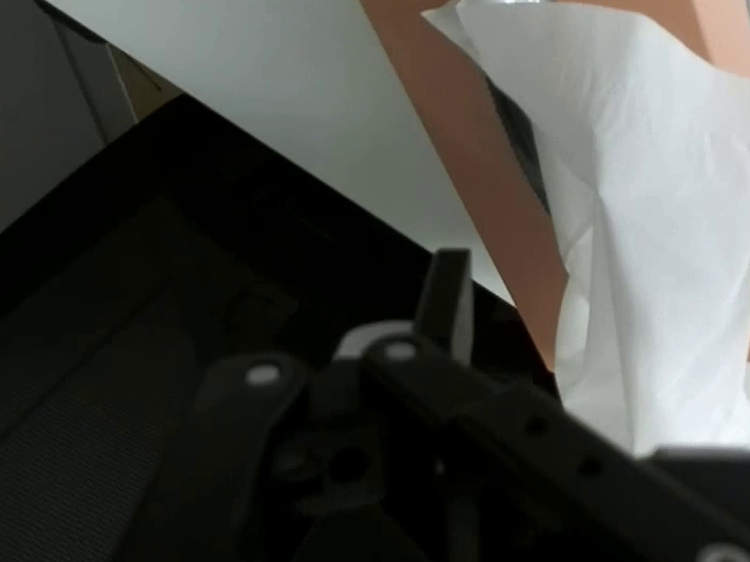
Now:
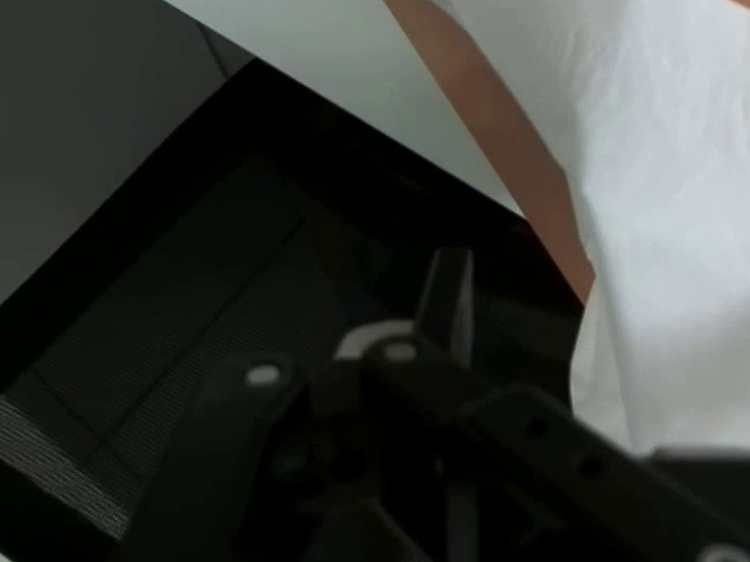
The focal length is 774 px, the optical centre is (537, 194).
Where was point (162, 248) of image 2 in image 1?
[55, 289]
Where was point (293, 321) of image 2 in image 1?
[192, 369]
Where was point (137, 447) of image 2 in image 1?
[11, 502]
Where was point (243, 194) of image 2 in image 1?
[147, 237]
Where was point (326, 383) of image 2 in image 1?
on the gripper
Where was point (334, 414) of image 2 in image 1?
on the gripper
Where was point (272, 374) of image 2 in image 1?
on the gripper
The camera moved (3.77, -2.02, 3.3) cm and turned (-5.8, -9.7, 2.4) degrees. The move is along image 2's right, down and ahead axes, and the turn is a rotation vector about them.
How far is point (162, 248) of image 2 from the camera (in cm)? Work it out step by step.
In image 1: (55, 289)
Lens distortion: small
Corrected for the turn = (55, 289) rotated by (5.8, 9.7, -2.4) degrees = (226, 221)
Parallax in x = 226 - 162 = 64 px
Pixels from centre = 226 - 537 = -311 px
Depth = (focal length × move right - pixels from centre × move ahead) / parallax = (774 × 3.77 - (-311) × 3.3) / 64 = (2917.98 - (-1026.3)) / 64 = 3944.28 / 64 = 61.6 cm
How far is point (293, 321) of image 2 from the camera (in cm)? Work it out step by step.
In image 1: (192, 369)
Lens distortion: small
Corrected for the turn = (192, 369) rotated by (5.8, 9.7, -2.4) degrees = (349, 291)
Parallax in x = 349 - 293 = 56 px
Pixels from centre = 349 - 537 = -188 px
Depth = (focal length × move right - pixels from centre × move ahead) / parallax = (774 × 3.77 - (-188) × 3.3) / 56 = (2917.98 - (-620.4)) / 56 = 3538.38 / 56 = 63.2 cm
